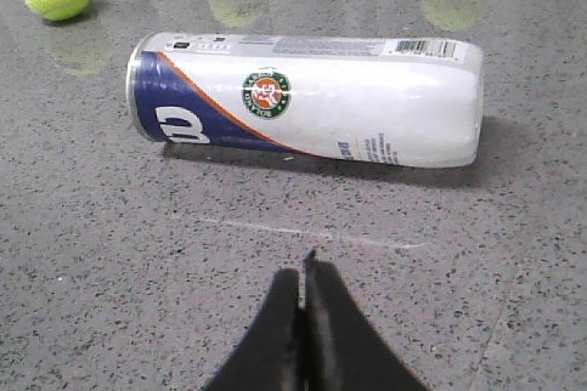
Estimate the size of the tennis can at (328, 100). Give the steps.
Real size: about 21.2 cm
Opposite edges: (126, 97), (481, 104)
Size in the image = sqrt((481 - 126)^2 + (104 - 97)^2) = 355 px
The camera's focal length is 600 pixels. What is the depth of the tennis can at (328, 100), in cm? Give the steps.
Depth = focal length * real size / size in the image = 600 * 21.2 / 355 = 35.8 cm
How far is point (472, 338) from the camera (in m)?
0.267
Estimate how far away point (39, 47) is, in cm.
55.2
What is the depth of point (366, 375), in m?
0.076
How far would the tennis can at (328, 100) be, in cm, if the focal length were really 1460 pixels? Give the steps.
Depth = focal length * real size / size in the image = 1460 * 21.2 / 355 = 87.2 cm
